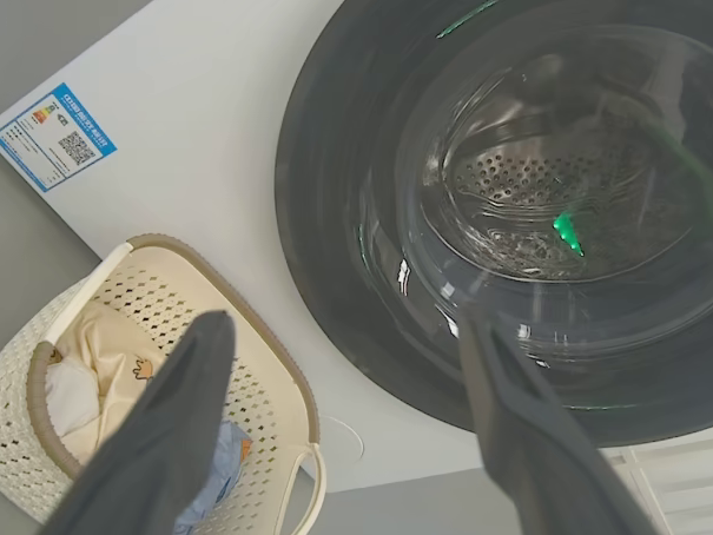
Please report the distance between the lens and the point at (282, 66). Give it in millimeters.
The depth is 426 millimeters.
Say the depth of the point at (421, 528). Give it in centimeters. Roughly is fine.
The camera is 101 centimeters from the point at (421, 528).
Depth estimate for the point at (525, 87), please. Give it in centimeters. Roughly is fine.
It's 45 centimeters away.
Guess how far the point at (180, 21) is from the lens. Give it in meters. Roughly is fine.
It's roughly 0.42 meters from the lens.
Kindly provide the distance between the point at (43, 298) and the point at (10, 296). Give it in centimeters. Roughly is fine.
That's roughly 3 centimeters.
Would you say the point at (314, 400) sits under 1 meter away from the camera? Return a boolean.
true
